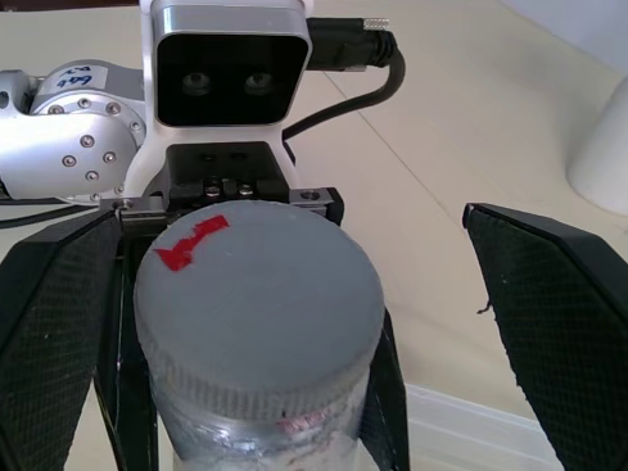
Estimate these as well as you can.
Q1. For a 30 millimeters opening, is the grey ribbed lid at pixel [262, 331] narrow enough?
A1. no

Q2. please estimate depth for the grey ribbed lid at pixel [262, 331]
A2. 3.2 inches

